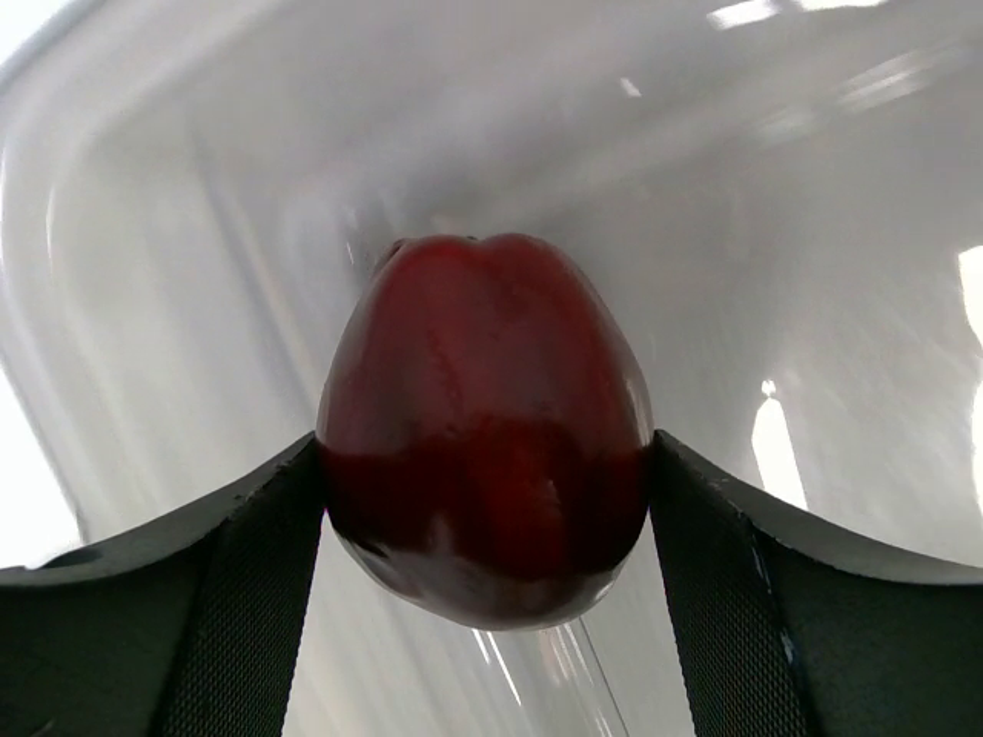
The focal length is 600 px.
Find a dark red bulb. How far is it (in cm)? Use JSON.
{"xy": [486, 426], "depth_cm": 11.0}
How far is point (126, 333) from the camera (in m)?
0.22
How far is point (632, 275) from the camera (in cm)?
17.4
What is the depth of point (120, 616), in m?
0.07
